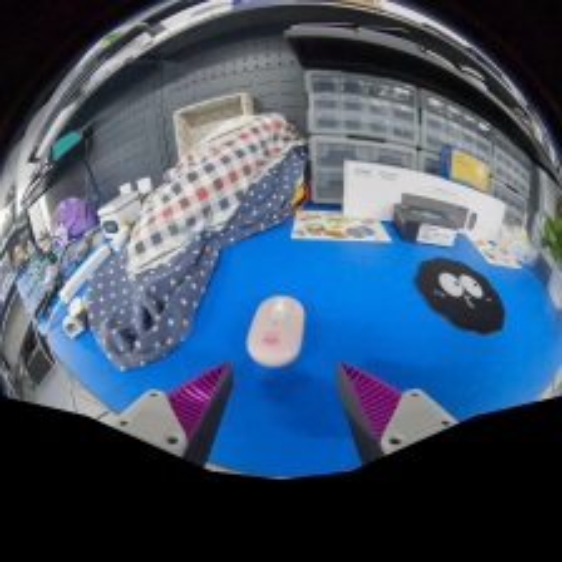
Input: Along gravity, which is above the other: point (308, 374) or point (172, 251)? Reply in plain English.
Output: Of point (308, 374) and point (172, 251), point (172, 251) is higher.
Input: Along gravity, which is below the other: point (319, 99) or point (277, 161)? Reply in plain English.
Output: The one that's lower is point (277, 161).
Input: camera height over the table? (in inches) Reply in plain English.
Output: The lens's height over the table is 8.7 inches.
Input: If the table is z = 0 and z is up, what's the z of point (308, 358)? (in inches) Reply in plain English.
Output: Measured up from the table, point (308, 358) is at 0.0 inches.
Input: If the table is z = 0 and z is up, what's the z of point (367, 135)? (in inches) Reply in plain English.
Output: Relative to the table, the height of point (367, 135) is 8.3 inches.
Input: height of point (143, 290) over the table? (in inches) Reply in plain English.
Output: Point (143, 290) is 1.9 inches above the table.
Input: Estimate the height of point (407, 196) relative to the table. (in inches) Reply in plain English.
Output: Point (407, 196) is 3.0 inches above the table.
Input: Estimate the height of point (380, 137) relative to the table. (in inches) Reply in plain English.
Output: Measured up from the table, point (380, 137) is at 8.3 inches.
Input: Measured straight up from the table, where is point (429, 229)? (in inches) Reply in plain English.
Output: Relative to the table, the height of point (429, 229) is 1.5 inches.
